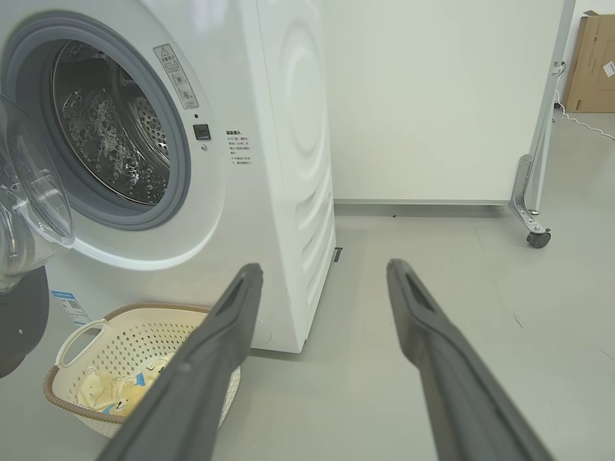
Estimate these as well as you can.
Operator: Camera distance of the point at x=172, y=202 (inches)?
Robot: 21.2
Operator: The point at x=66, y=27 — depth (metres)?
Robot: 0.423
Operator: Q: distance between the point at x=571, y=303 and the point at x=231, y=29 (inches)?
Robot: 35.1
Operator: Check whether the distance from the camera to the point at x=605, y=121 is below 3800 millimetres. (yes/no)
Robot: yes
